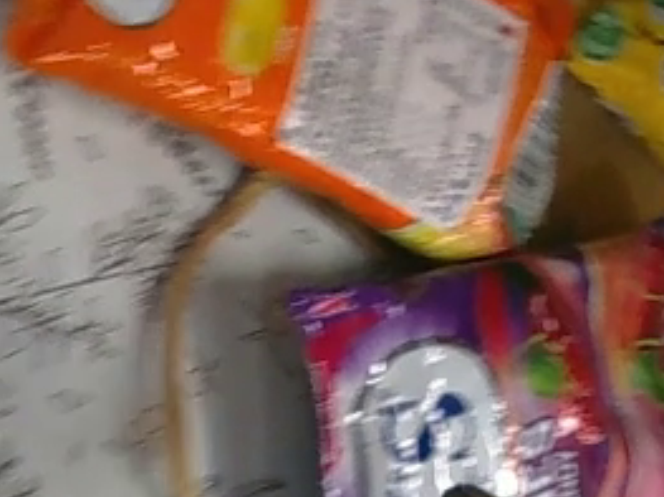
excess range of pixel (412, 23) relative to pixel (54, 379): 4.1 centimetres.
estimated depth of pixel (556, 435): 22.9 centimetres.
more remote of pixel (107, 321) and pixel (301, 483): Pixel (301, 483).
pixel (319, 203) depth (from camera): 22.2 centimetres.
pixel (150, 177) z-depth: 18.8 centimetres.
